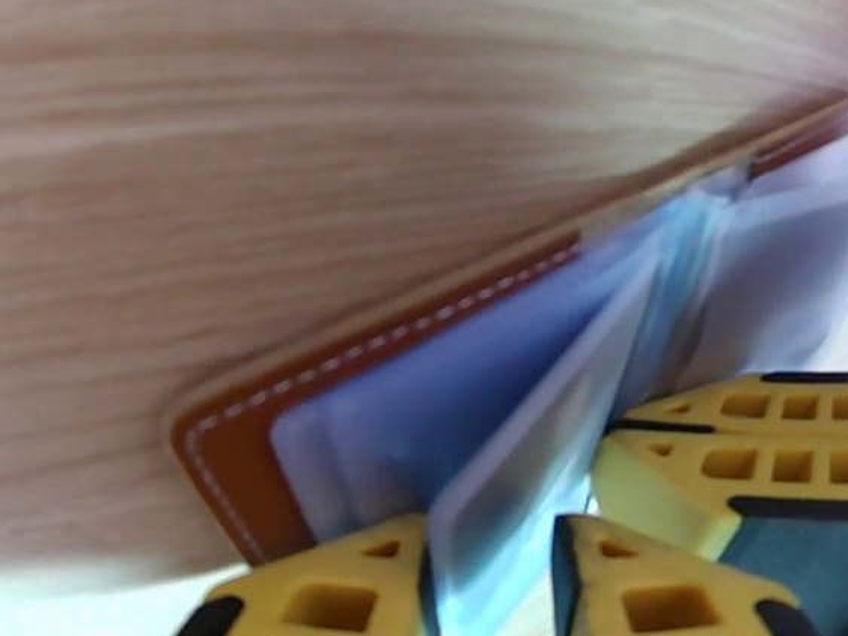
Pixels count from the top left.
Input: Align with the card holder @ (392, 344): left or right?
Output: left
